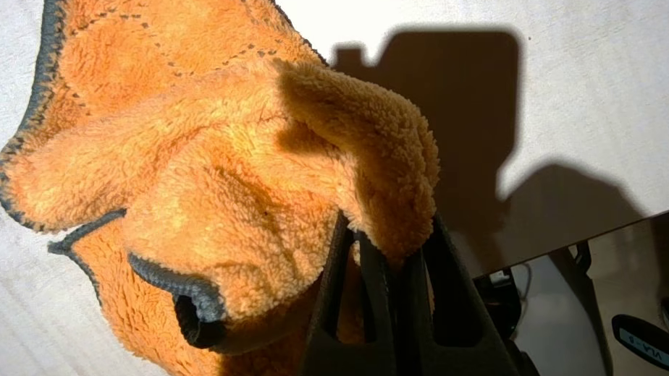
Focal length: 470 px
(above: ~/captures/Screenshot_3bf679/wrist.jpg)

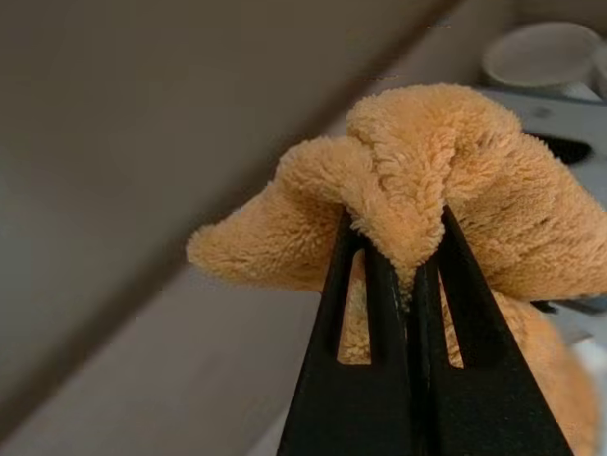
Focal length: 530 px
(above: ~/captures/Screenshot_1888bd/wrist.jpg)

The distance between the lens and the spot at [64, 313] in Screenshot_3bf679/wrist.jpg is 19.9 cm.
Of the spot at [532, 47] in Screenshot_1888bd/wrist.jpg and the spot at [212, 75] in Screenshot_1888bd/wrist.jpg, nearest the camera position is the spot at [212, 75] in Screenshot_1888bd/wrist.jpg.
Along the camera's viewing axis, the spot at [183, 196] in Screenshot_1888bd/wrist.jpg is 30.6 cm out.
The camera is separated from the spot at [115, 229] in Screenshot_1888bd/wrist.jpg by 28.4 cm.
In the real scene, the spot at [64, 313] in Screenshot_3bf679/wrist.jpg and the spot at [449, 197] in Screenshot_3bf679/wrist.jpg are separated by 17.0 cm, point to point.
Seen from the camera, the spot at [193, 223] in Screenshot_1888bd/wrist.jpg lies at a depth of 31.9 cm.
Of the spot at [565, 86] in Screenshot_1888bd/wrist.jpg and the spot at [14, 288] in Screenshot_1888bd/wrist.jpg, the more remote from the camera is the spot at [565, 86] in Screenshot_1888bd/wrist.jpg.
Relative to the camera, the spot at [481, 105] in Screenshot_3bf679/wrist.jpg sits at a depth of 17.7 cm.
